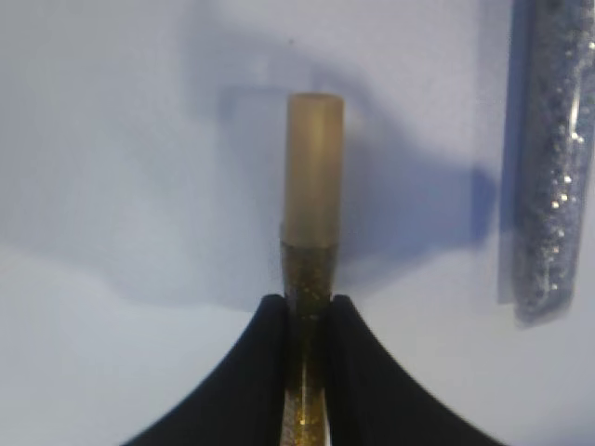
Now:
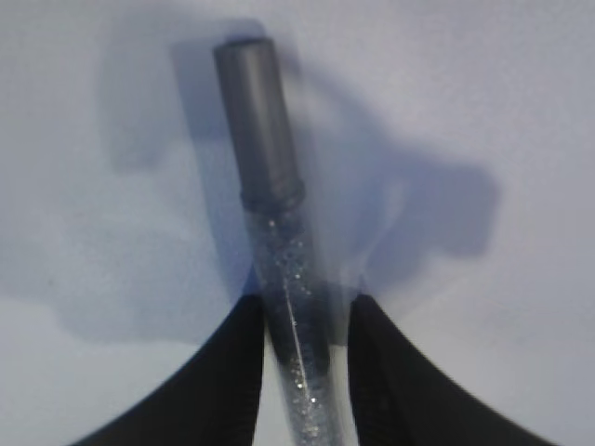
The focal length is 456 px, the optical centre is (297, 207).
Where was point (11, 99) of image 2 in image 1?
out of view
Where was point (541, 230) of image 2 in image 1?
out of view
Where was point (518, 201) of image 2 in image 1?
out of view
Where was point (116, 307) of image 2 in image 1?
[356, 69]
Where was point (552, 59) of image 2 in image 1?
out of view
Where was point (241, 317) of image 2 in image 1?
on the gripper
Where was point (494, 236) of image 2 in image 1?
out of view
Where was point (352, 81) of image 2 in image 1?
out of view
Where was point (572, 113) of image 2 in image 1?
out of view
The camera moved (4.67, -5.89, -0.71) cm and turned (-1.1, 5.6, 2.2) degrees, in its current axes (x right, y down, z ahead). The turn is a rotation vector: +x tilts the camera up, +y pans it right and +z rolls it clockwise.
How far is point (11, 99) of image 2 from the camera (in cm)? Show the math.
In image 1: out of view, so can't triangulate
Depth by eye ≈ 9.1 cm
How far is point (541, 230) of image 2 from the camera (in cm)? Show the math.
In image 1: out of view, so can't triangulate
Depth by eye ≈ 11.3 cm
